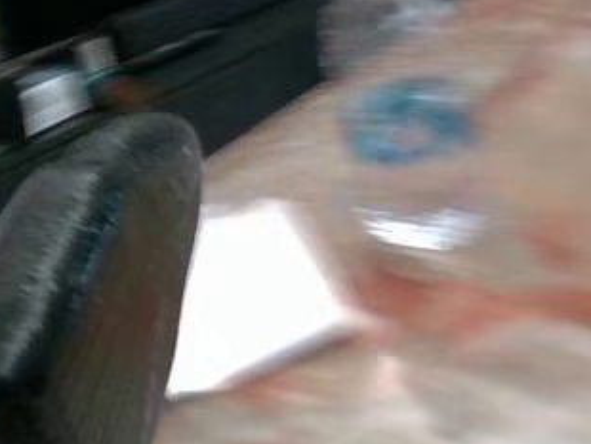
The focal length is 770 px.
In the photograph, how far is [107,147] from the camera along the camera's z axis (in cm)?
8.0

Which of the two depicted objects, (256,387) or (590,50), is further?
(590,50)

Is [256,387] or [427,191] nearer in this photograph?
[256,387]

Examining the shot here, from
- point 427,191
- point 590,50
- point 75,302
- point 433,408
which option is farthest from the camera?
point 590,50

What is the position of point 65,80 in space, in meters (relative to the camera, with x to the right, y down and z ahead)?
(-0.330, -0.205, 1.145)

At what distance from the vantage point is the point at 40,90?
1108 mm

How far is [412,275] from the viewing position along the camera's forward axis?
11.55 inches

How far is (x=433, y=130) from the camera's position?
0.988 ft

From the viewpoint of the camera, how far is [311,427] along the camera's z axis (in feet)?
0.78

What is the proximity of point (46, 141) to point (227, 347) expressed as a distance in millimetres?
893

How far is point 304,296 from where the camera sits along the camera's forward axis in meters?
0.28

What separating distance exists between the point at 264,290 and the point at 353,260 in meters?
0.04

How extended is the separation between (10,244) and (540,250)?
0.819 feet

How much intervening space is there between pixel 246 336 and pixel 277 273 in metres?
0.03

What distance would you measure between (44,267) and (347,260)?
25.3 cm

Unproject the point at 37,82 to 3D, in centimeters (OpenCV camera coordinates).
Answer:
(-35.5, -19.4, 110.0)

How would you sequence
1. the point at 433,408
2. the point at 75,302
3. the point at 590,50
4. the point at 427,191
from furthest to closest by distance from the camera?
the point at 590,50 > the point at 427,191 > the point at 433,408 > the point at 75,302

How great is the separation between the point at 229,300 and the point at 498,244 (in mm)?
105

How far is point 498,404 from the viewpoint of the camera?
0.734 ft

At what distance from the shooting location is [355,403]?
241 millimetres

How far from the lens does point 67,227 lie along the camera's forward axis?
0.07 m

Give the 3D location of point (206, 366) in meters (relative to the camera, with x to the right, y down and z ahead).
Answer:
(-0.030, 0.049, 0.270)
